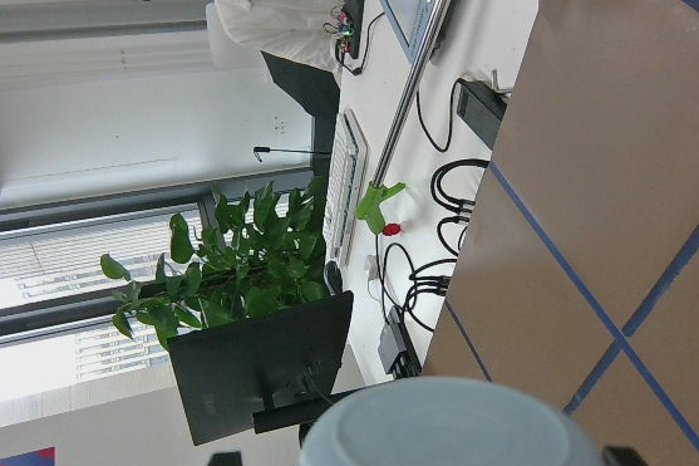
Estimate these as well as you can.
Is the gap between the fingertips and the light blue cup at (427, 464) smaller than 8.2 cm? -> yes
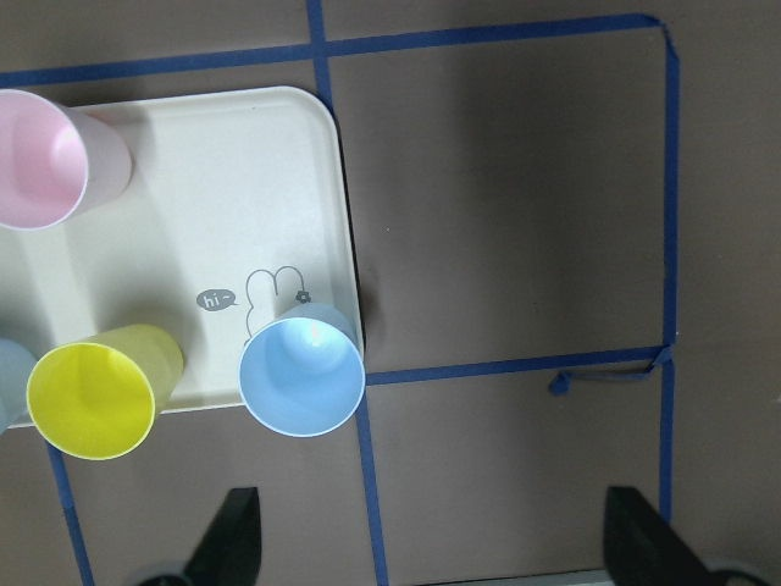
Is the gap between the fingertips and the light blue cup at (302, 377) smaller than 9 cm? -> no
